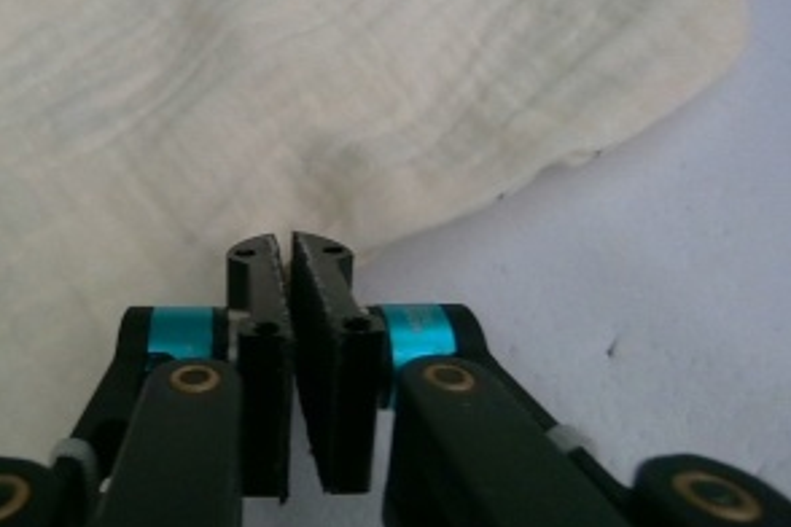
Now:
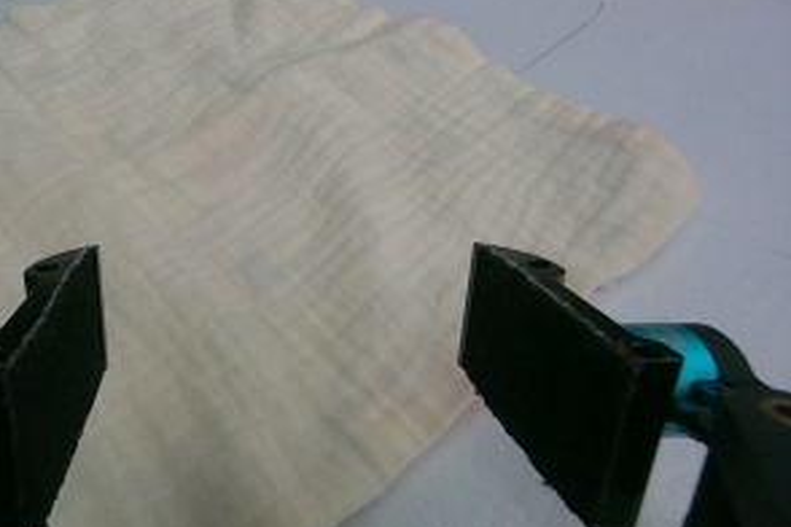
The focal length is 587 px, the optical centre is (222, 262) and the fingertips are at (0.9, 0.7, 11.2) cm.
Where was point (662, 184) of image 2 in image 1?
[698, 19]
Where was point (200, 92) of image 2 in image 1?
out of view
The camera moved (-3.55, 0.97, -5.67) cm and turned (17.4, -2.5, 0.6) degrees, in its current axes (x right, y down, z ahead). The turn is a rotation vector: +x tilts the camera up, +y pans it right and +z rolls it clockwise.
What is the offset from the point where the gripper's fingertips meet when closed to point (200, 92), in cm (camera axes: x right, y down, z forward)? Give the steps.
Same point in image 1: out of view, so can't triangulate
Depth ≈ 24.9 cm
Right of the camera = (x - centre x) · depth / focal length = (200 - 222) · 24.9 / 587 = -0.9 cm
Down from the camera = (y - centre y) · depth / focal length = (92 - 262) · 24.9 / 587 = -7.2 cm
Offset = (right, down, depth) - fingertips = (-0.9, -7.2, 24.9) - (0.9, 0.7, 11.2) = (-1.8, -7.9, 13.7) cm
Between the fingers? no
